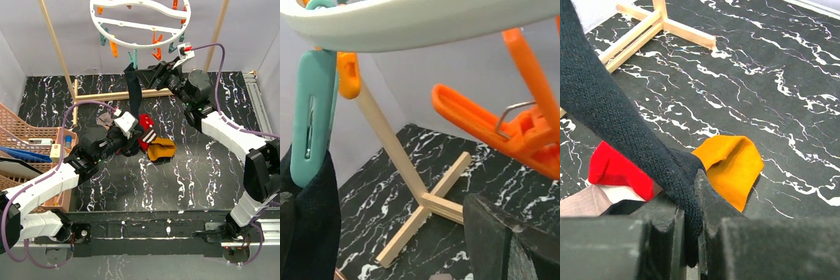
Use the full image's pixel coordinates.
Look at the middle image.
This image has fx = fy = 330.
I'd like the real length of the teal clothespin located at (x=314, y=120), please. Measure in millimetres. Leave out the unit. 53
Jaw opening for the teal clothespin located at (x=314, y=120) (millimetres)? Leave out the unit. 15
